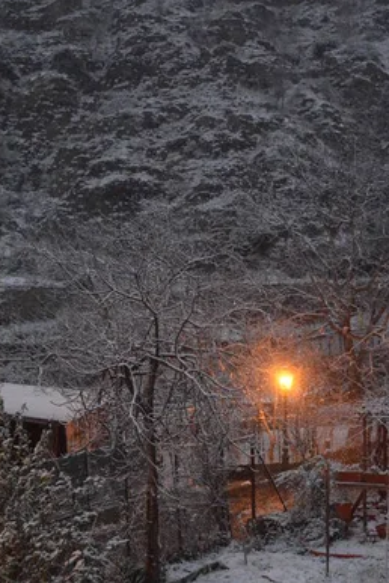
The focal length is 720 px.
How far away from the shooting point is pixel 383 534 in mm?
11105

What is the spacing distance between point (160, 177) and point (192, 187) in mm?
1786

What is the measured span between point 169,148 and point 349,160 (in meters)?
9.03

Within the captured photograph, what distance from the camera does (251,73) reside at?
38.5 metres

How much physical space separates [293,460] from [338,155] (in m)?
21.3

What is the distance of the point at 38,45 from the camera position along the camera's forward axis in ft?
129

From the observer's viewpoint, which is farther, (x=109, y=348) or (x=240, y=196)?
(x=240, y=196)

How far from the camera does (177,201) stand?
32.9 meters

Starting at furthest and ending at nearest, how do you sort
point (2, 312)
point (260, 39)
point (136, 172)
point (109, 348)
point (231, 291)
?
point (260, 39), point (136, 172), point (2, 312), point (231, 291), point (109, 348)

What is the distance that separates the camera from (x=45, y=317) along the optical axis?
90.3ft

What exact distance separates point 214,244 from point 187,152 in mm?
9810

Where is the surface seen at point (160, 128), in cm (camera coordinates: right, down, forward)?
(-172, -826, 3615)

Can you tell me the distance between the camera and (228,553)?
11.0m

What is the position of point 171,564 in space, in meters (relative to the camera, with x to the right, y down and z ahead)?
(-0.34, 3.93, 10.40)

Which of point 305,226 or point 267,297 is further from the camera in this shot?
point 305,226

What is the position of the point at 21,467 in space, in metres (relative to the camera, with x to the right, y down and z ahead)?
(-1.75, 1.78, 7.23)

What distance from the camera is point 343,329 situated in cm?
1750

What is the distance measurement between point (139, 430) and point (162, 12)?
122ft

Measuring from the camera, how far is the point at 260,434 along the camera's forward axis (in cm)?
1609

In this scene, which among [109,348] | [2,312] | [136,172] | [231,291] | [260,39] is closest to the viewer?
[109,348]

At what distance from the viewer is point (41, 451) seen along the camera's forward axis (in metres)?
7.70

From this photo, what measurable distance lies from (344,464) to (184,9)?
32.2m

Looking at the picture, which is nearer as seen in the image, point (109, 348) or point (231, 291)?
point (109, 348)
